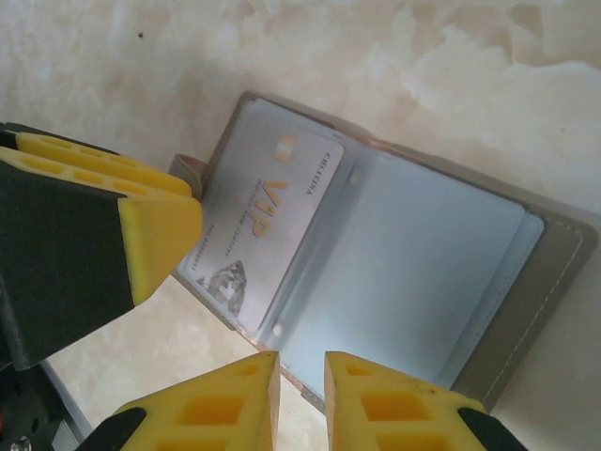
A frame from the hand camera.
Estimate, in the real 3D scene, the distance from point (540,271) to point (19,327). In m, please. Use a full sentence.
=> The actual distance between point (540,271) and point (19,327) is close to 0.154m.
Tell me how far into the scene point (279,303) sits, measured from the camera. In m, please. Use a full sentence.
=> Point (279,303) sits 0.153m from the camera.
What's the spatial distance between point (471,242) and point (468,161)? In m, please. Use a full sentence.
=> Point (471,242) and point (468,161) are 0.031m apart.
